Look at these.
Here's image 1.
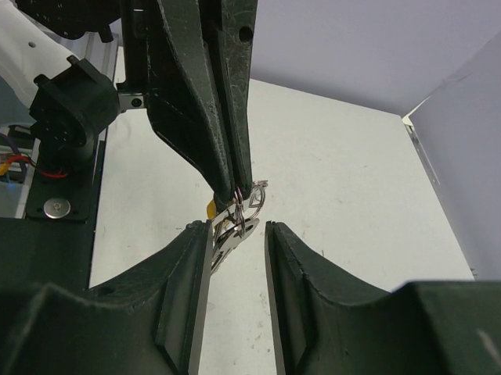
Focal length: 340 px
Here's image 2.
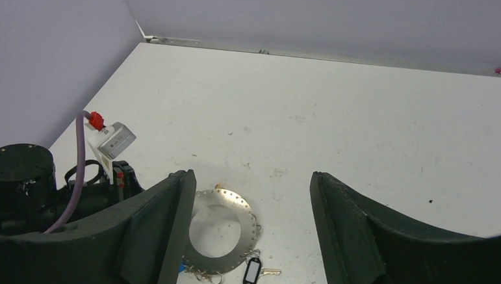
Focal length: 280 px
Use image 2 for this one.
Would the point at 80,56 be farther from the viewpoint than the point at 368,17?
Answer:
Yes
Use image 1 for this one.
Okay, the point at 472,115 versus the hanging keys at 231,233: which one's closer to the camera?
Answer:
The hanging keys at 231,233, it seems.
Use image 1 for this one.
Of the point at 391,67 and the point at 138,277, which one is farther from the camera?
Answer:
I'd go with the point at 391,67.
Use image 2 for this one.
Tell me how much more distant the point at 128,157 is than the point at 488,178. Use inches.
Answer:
Something like 6.9 inches.
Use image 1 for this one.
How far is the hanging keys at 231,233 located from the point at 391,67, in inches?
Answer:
Somewhere around 29.5 inches.
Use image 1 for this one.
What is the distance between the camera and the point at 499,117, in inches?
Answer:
About 27.8 inches.
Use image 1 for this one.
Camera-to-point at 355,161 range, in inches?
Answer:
About 28.4 inches from the camera.
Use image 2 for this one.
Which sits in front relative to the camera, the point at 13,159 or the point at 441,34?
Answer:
the point at 13,159
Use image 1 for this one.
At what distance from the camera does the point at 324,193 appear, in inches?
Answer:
Roughly 24.9 inches.
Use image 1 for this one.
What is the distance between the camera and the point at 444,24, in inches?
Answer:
Looks like 27.1 inches.
